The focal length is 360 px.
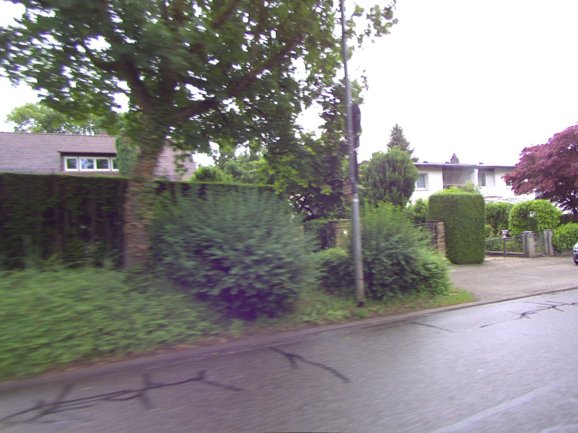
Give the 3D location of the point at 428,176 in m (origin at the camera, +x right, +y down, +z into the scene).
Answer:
(10.55, -2.94, 26.45)

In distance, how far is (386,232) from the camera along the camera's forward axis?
23.8ft

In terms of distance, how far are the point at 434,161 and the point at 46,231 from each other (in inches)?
962

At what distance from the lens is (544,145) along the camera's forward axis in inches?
789

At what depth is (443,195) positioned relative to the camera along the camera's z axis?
1316 centimetres

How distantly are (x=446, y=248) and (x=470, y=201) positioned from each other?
1.94 m

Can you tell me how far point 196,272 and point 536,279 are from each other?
9.34 metres

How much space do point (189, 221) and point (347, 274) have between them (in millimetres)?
4119

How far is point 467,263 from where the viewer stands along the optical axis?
40.8 ft

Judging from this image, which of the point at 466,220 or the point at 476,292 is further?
the point at 466,220

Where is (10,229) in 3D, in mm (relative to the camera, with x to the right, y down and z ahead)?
(-5853, 265, 7772)

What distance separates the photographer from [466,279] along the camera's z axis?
9772mm

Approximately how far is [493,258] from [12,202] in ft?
50.9

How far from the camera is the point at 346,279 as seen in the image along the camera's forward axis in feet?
27.0

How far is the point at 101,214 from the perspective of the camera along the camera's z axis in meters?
8.44

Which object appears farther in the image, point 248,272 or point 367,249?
point 367,249

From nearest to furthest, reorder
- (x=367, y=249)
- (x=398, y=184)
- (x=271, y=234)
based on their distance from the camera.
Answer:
(x=271, y=234)
(x=367, y=249)
(x=398, y=184)

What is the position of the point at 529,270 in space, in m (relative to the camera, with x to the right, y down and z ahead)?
(7.95, 1.70, 11.38)

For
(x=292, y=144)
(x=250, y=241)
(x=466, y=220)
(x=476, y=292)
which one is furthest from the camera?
(x=466, y=220)

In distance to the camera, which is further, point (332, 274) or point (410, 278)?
point (332, 274)

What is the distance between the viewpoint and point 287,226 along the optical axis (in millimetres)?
6724

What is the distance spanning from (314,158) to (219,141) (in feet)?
11.1

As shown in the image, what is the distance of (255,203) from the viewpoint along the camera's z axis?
20.9 feet
